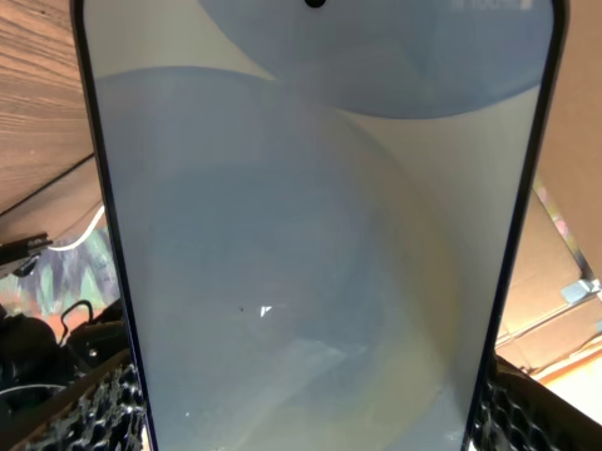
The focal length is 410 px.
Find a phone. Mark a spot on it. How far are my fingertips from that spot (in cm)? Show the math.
Where the fingertips would meet: at (313, 370), depth ≈ 9.5 cm
Phone: at (317, 125), depth ≈ 6.6 cm
Forward = object depth - fingertip depth = 6.6 - 9.5 = -2.9 cm
Right of the fingertips ≈ 0.1 cm
Down from the fingertips ≈ -5.0 cm
Straight-line distance = sqrt(forward^2 + right^2 + down^2) = sqrt((-2.9)^2 + 0.1^2 + (-5.0)^2) = 5.8 cm
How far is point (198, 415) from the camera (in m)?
0.087
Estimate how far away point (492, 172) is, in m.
0.068
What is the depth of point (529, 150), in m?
0.066
